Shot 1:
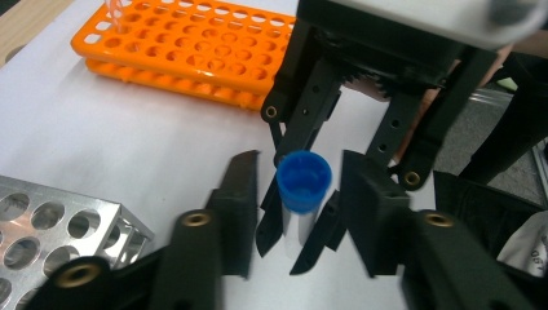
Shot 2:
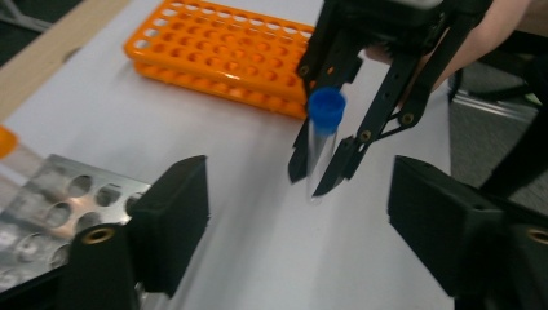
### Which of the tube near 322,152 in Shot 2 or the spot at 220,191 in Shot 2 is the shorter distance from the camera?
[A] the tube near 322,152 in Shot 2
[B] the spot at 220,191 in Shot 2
A

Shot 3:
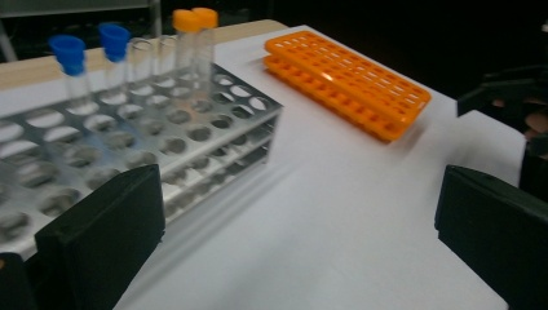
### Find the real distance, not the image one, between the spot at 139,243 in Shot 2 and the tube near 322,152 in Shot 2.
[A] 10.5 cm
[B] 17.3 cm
A

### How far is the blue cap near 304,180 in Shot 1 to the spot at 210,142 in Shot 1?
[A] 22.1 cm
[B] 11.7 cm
A

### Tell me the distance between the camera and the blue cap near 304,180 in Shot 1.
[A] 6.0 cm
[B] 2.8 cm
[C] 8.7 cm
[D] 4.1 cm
C

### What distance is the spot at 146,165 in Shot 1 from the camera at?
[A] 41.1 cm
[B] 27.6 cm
B

